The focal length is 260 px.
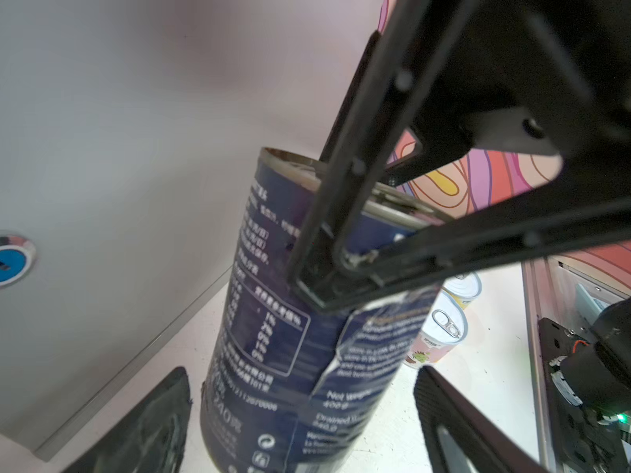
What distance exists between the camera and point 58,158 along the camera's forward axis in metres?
0.12

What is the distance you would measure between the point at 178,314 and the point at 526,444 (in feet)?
1.29

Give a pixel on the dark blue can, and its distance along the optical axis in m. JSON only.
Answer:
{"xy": [258, 348], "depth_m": 0.082}

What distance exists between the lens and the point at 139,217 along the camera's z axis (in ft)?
0.56

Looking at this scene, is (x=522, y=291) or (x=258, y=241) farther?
(x=522, y=291)

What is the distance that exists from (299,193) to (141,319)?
22.2 centimetres

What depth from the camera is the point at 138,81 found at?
13.1cm

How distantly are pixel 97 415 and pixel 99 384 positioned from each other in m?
0.03

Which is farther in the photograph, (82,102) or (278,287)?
(82,102)

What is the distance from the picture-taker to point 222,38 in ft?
0.54

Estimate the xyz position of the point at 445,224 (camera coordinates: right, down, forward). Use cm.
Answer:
(2.9, -0.3, 6.2)

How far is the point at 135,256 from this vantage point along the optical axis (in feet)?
0.60

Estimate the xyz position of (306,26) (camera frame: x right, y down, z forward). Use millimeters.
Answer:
(-9, -184, 244)

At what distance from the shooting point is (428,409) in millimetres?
85

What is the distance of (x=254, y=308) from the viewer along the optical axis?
81 mm

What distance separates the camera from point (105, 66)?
0.379 ft

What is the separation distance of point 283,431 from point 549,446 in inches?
14.66
